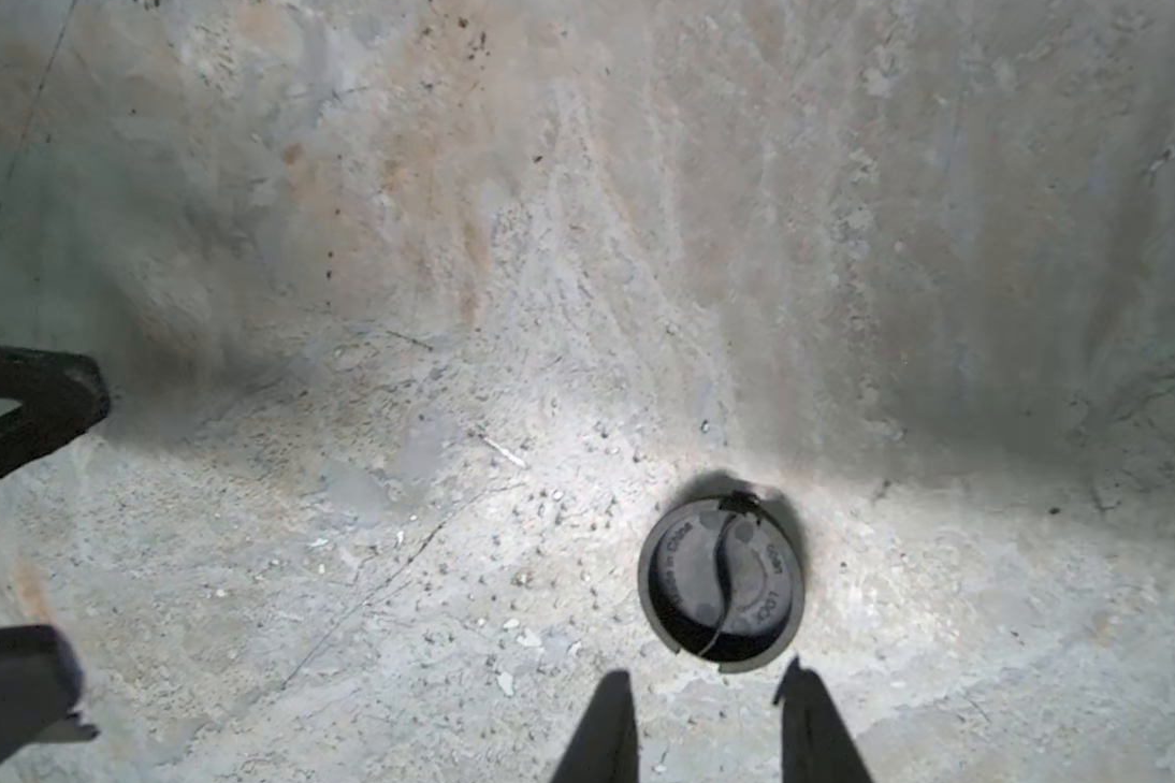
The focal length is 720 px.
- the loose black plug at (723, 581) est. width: 3.7 centimeters.
